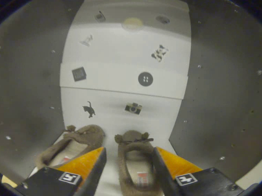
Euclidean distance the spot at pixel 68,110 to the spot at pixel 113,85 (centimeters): 16
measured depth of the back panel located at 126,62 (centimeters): 26
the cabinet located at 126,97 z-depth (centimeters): 29
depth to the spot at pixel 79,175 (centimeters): 6
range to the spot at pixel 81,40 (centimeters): 24
